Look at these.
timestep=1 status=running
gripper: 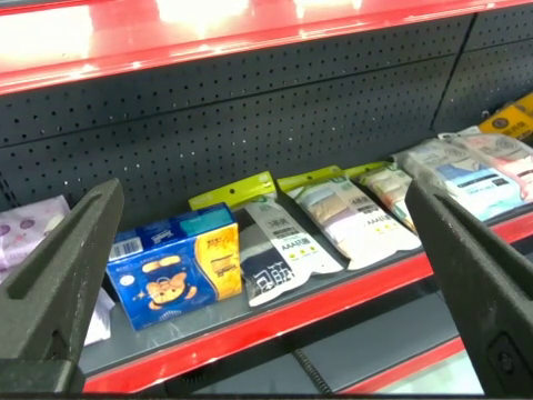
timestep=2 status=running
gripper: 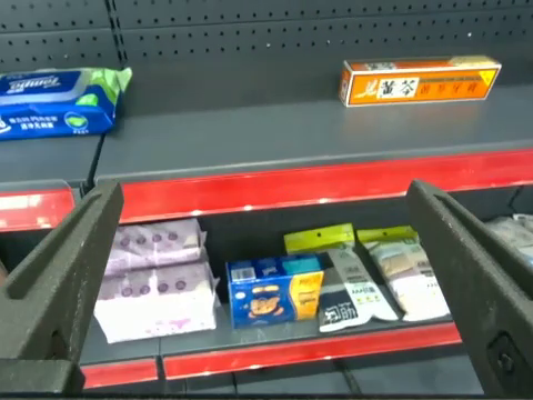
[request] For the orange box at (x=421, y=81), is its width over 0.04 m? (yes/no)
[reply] yes
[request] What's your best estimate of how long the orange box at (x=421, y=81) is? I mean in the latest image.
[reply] 0.194 m
